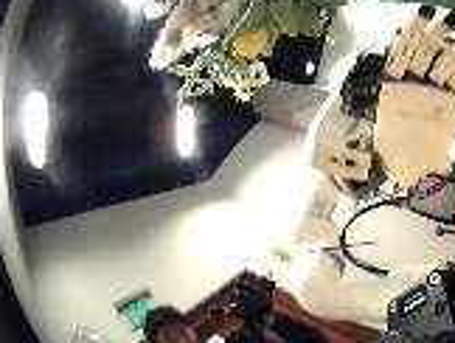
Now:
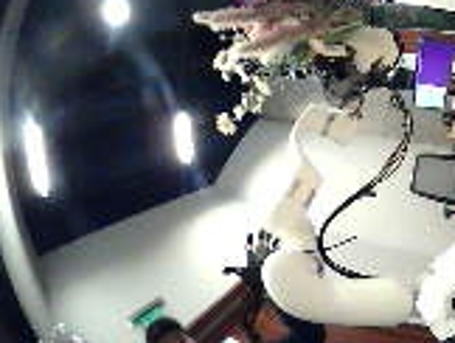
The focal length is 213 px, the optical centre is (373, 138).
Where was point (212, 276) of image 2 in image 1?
[205, 271]
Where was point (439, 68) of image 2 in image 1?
hidden
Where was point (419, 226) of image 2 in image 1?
[418, 244]
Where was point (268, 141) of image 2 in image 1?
[269, 144]
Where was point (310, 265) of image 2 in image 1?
[339, 263]
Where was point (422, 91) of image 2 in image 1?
hidden
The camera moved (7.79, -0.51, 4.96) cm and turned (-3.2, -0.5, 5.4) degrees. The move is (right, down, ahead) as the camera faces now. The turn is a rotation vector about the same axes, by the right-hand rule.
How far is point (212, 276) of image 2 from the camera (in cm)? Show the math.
Same point in image 1: (205, 271)
Lens distortion: too large to triangulate
Estimated depth ≈ 133.2 cm
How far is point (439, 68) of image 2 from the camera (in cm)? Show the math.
Same point in image 1: hidden, so can't triangulate
Estimated depth ≈ 191.1 cm
